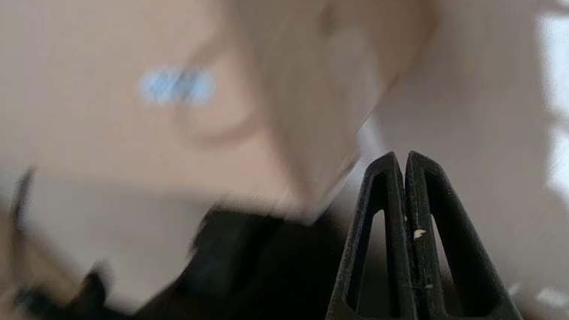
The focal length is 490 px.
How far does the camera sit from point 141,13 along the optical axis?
0.581 ft

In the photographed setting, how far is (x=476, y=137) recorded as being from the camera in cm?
32.4

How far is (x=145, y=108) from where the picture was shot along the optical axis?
0.211m

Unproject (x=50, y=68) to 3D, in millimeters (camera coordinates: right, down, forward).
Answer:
(-99, -39, 229)

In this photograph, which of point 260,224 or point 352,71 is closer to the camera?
point 352,71

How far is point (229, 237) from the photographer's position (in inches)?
16.48

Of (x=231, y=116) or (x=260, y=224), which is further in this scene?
(x=260, y=224)

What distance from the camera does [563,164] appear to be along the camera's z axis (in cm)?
29.8

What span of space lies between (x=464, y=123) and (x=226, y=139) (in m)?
0.192

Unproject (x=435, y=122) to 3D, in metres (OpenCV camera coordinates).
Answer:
(0.108, -0.027, 0.336)

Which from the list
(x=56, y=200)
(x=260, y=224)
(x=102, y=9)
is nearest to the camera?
(x=102, y=9)

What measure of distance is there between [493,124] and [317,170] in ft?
0.553

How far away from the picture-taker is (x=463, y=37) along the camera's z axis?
280 mm

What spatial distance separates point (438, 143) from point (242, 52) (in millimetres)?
219

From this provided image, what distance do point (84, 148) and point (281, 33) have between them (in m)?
0.129

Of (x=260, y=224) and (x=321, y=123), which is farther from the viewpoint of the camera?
(x=260, y=224)

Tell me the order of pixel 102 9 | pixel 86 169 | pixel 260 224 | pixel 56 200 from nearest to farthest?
pixel 102 9, pixel 86 169, pixel 260 224, pixel 56 200

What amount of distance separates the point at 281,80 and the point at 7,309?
116.4cm

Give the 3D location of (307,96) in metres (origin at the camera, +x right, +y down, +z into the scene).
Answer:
(0.010, -0.025, 0.194)

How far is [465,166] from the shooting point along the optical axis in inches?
13.60

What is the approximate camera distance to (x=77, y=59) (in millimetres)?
212

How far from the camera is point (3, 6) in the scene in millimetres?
222

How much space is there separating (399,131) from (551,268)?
0.553 ft
